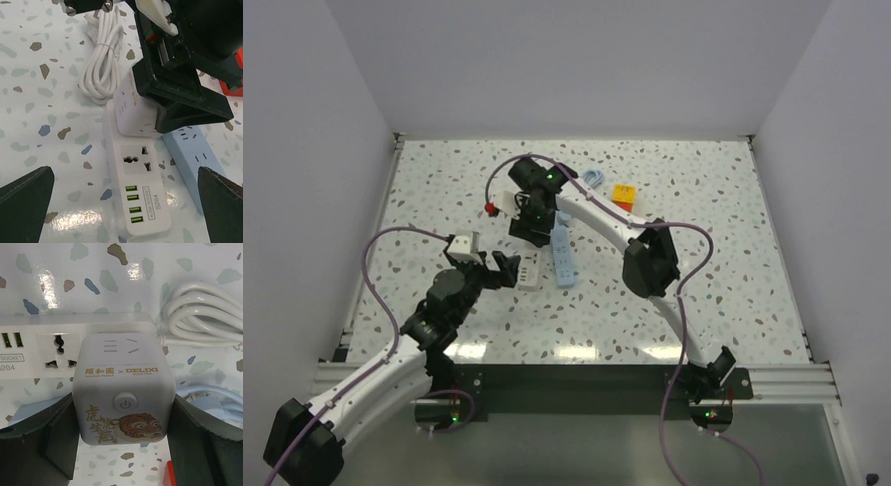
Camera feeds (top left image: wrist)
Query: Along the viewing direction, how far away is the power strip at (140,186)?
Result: 26.1 centimetres.
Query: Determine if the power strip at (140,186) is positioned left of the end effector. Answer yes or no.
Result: No.
